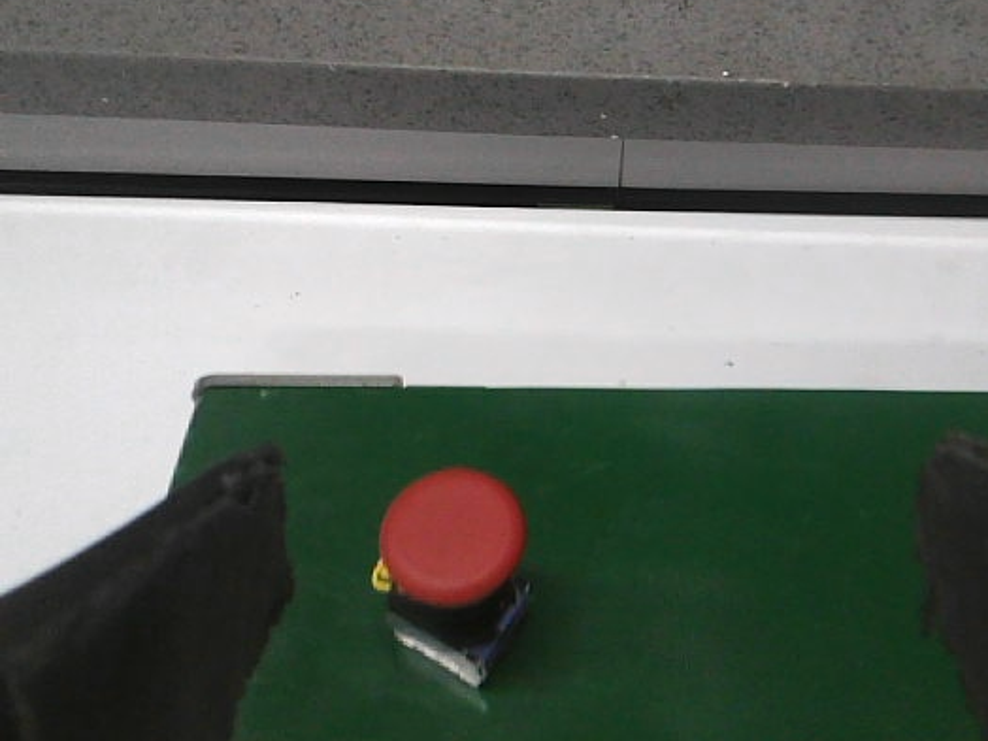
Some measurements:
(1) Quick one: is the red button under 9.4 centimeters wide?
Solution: Yes.
